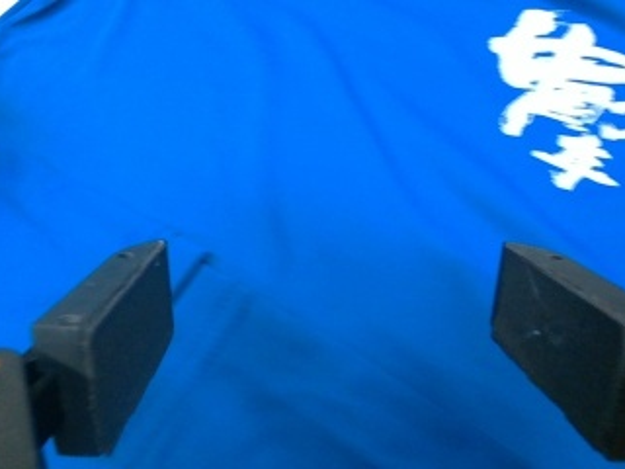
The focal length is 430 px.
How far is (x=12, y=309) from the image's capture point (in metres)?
0.132

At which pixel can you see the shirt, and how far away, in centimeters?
(350, 147), 16.0 centimeters

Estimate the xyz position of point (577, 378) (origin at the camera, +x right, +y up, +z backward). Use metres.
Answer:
(0.044, -0.024, -0.073)

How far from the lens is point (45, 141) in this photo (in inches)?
6.55

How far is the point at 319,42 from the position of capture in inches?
7.41

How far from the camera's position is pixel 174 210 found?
150 mm

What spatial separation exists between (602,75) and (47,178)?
22.1 cm

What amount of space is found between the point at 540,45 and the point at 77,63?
0.670 feet

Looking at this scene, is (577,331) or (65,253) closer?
(577,331)

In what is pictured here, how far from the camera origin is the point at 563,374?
0.248 feet

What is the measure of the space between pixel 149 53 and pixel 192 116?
0.047m

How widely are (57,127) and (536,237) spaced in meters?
0.185

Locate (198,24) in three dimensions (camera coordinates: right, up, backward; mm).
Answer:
(-54, 99, -198)

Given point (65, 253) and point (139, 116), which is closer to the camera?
point (65, 253)

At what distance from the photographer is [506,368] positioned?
0.398 ft

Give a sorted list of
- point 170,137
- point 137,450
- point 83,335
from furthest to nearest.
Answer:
point 170,137 → point 137,450 → point 83,335

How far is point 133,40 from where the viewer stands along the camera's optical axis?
7.70 inches

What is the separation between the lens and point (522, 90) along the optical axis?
17.0 centimetres
